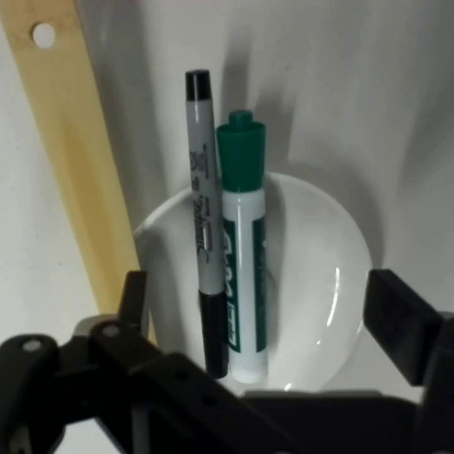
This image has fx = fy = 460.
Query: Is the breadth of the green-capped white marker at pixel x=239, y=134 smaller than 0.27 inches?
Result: Nope
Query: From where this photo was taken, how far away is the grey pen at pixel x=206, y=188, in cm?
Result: Roughly 18.6 centimeters
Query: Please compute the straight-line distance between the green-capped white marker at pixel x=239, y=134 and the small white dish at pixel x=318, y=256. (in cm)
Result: Roughly 7.8 centimeters
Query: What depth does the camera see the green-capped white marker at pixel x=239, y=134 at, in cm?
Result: Roughly 17.7 centimeters
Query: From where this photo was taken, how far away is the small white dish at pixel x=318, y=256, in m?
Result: Roughly 0.219 meters
